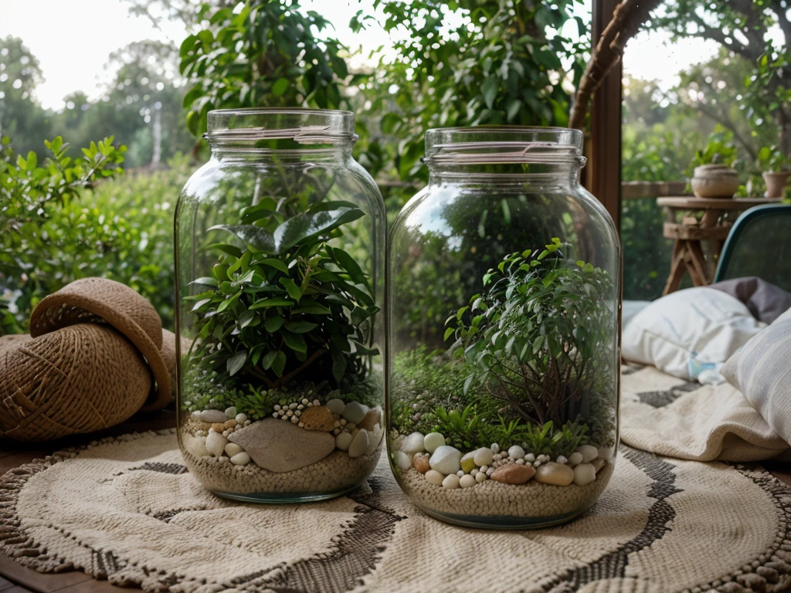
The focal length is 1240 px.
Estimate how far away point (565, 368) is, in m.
0.834
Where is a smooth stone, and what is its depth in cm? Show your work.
Position in the image: (283, 445)
Edge pixels: (229, 438), (334, 449)
Span in pixels = √((334 − 229)² + (449 − 438)²) = 106 px
Real span ≈ 7.5 cm
Distance = focal length × real span ÷ span in pixels = 1240 × 7.5 ÷ 106 = 87.7 cm
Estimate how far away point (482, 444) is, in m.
0.833
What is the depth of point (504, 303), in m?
0.847
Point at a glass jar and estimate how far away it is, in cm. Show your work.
Position in the image: (504, 332)
Edge pixels: (500, 525), (504, 127)
Span in pixels = √((504 − 500)² + (525 − 127)²) = 398 px
Real span ≈ 27.5 cm
Distance = focal length × real span ÷ span in pixels = 1240 × 27.5 ÷ 398 = 85.7 cm
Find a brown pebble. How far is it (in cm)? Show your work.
Position in the image: (514, 473)
Edge pixels: (491, 475), (534, 472)
Span in pixels = √((534 − 491)² + (475 − 472)²) = 43 px
Real span ≈ 2.9 cm
Distance = focal length × real span ÷ span in pixels = 1240 × 2.9 ÷ 43 = 83.6 cm
